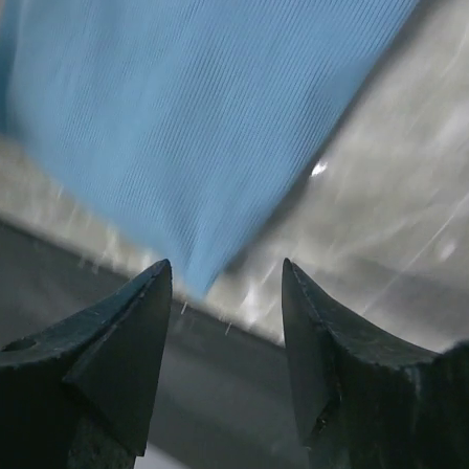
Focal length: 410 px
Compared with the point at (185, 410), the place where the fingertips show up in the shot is higher.
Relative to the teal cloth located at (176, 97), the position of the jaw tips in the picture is lower.
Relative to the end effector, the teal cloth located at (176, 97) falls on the left.
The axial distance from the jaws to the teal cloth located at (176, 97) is 73 millimeters.
